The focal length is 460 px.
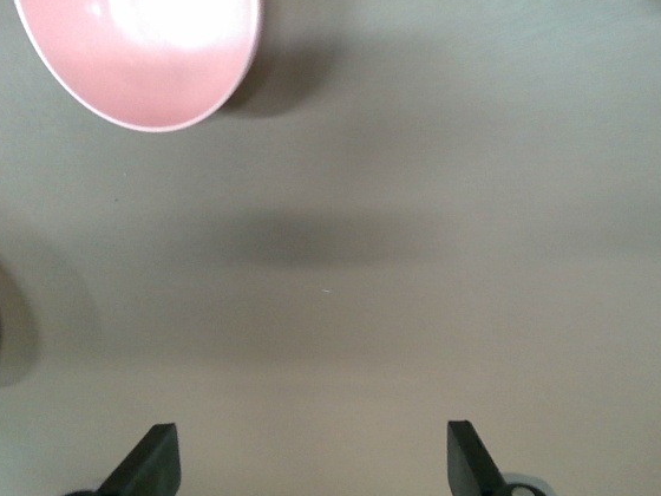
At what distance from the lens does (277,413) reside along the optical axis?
16.51 inches

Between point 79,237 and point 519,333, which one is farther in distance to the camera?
point 79,237

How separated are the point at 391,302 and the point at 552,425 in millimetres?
172

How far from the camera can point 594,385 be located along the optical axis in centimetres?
34.2

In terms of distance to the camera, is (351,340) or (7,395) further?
(7,395)

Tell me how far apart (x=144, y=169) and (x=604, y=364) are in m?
0.38

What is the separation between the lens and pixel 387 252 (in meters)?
0.33

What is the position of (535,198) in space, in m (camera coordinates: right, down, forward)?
(0.135, -0.032, 0.297)

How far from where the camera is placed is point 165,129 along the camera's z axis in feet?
0.90

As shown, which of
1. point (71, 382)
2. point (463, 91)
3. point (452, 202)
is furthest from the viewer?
point (71, 382)

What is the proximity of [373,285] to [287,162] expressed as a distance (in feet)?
0.36

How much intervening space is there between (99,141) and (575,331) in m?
0.38

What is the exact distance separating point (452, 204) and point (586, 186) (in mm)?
84

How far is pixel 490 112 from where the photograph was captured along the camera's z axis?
28.2 cm

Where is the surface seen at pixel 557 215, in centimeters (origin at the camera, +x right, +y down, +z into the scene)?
(15.1, -2.2, 29.8)

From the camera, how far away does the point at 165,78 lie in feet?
0.98

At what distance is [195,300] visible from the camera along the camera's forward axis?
386 millimetres

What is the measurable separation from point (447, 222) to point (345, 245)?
7.6cm

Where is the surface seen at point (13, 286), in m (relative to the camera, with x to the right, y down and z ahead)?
(-0.288, 0.035, 0.420)

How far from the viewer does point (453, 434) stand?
0.14 metres

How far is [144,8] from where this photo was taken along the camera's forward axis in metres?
0.29

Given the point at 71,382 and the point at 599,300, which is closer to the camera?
the point at 599,300

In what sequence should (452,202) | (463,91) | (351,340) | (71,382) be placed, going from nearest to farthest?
1. (463,91)
2. (452,202)
3. (351,340)
4. (71,382)
